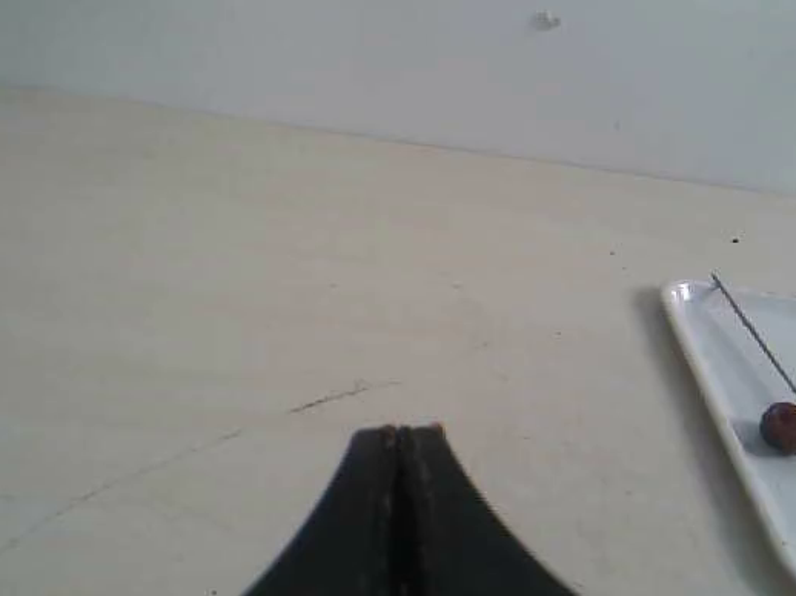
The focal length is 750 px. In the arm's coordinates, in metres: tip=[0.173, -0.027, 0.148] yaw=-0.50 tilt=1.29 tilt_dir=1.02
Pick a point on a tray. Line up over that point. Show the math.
Tray: pixel (758, 487)
Going straight down, the gripper lands: below the picture
Gap right in the picture ≈ 0.213 m
Gap up in the picture ≈ 0.159 m
Picture right, in the arm's axes = (cos(yaw), sin(yaw)) = (cos(-0.50), sin(-0.50)) = (0.878, -0.479)
Picture up, in the arm's axes = (-sin(yaw), cos(yaw)) = (0.479, 0.878)
Move = gap right × picture right + gap up × picture up = 0.213 × (0.878, -0.479) + 0.159 × (0.479, 0.878) = (0.263, 0.038) m
Target = tip + move = (0.173, -0.027) + (0.263, 0.038) = (0.436, 0.011) m
Length of the move = √(0.263² + 0.038²) = 0.266 m
Already lined up (within 0.02 m)? 0.266 ≥ 0.02, so no
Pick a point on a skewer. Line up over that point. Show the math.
Skewer: pixel (766, 349)
Going straight down, the gripper lands: below the picture
Gap right in the picture ≈ 0.276 m
Gap up in the picture ≈ 0.285 m
Picture right, in the arm's axes = (cos(yaw), sin(yaw)) = (cos(-0.50), sin(-0.50)) = (0.878, -0.479)
Picture up, in the arm's axes = (-sin(yaw), cos(yaw)) = (0.479, 0.878)
Move = gap right × picture right + gap up × picture up = 0.276 × (0.878, -0.479) + 0.285 × (0.479, 0.878) = (0.379, 0.118) m
Target = tip + move = (0.173, -0.027) + (0.379, 0.118) = (0.552, 0.091) m
Length of the move = √(0.379² + 0.118²) = 0.397 m
Already lined up (within 0.02 m)? 0.397 ≥ 0.02, so no
